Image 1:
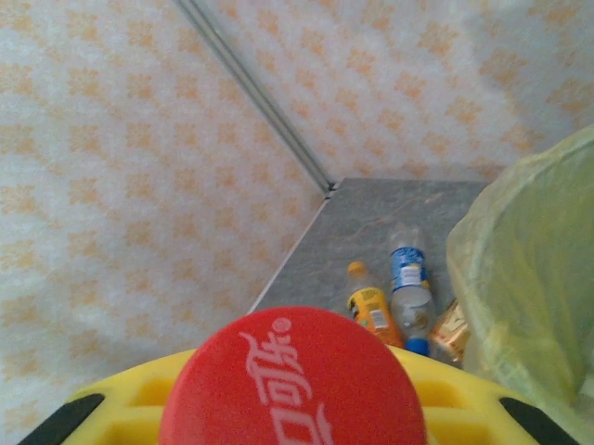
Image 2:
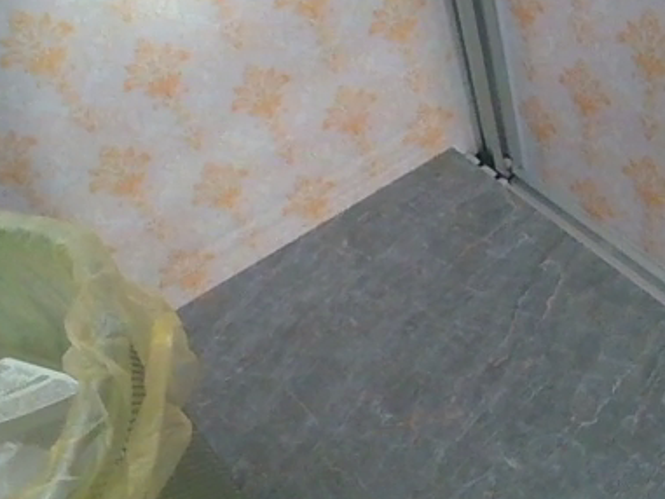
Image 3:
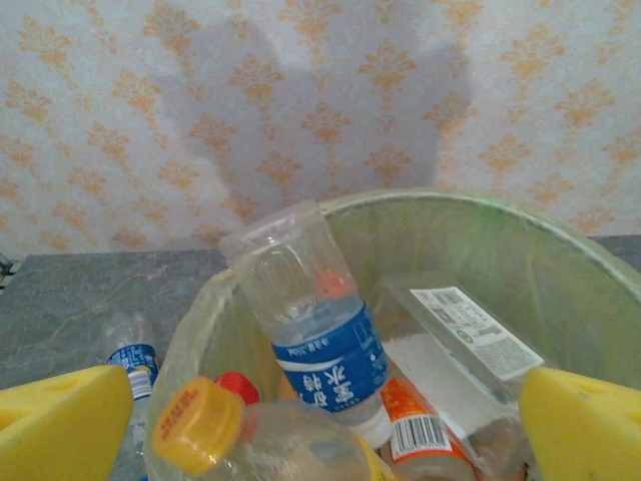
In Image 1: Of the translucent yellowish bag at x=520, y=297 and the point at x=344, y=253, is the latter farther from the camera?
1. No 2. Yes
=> 2. Yes
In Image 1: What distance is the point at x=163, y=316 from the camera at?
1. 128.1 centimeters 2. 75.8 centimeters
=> 2. 75.8 centimeters
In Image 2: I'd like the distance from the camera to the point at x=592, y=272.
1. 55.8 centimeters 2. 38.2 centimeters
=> 1. 55.8 centimeters
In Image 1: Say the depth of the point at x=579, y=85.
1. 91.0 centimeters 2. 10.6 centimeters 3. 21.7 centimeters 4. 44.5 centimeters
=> 4. 44.5 centimeters
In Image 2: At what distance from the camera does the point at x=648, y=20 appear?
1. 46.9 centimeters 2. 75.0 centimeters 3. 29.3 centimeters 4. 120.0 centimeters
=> 1. 46.9 centimeters
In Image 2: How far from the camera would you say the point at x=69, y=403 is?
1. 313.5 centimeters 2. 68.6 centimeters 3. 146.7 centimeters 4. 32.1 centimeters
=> 4. 32.1 centimeters
